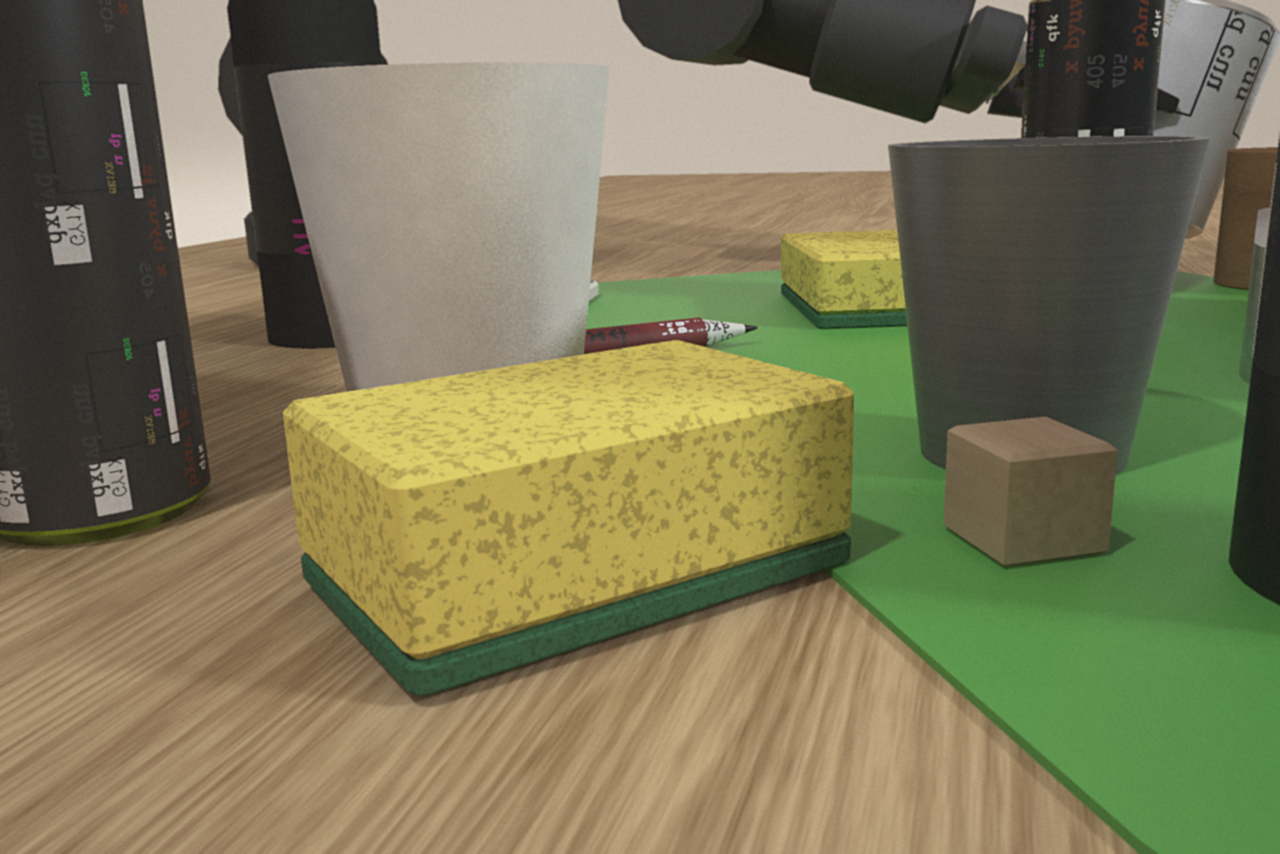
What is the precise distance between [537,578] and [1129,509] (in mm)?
142

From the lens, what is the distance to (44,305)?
231 mm

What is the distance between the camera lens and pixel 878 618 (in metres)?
0.199

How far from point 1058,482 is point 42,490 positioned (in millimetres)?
214

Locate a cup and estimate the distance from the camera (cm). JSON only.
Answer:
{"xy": [448, 210], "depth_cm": 27.0}

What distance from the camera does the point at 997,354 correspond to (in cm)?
25.3

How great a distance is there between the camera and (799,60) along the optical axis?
59.3 cm

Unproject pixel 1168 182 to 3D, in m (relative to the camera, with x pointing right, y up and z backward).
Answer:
(0.114, 0.053, -0.237)

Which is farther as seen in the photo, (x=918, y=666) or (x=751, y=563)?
(x=751, y=563)

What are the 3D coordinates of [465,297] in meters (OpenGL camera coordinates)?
(-0.045, 0.033, -0.280)

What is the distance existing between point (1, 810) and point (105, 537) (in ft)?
0.356

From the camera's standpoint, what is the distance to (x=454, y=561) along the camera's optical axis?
0.556 feet

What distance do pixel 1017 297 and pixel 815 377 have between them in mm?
62

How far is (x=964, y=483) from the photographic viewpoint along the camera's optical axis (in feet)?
0.737

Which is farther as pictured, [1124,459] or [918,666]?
[1124,459]

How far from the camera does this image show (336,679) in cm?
18.3

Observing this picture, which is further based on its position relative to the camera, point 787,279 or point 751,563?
point 787,279

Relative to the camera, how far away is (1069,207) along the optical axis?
235 millimetres
